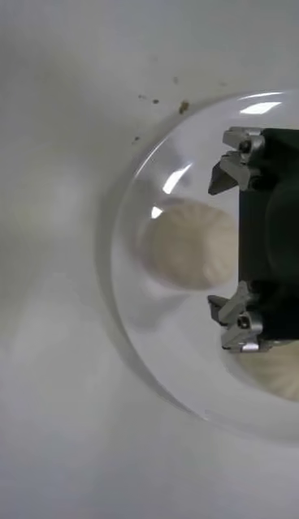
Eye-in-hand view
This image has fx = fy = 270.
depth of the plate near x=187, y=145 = 26.0 centimetres
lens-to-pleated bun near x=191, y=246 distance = 25.8 centimetres
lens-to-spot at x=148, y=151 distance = 27.1 centimetres
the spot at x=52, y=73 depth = 27.8 centimetres
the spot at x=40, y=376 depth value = 25.5 centimetres
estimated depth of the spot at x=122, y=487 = 24.7 centimetres
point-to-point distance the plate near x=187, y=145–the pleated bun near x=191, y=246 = 10.0 centimetres
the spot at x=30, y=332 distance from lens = 25.9 centimetres
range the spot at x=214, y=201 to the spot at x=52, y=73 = 21.8 centimetres
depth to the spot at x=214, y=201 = 26.2 centimetres
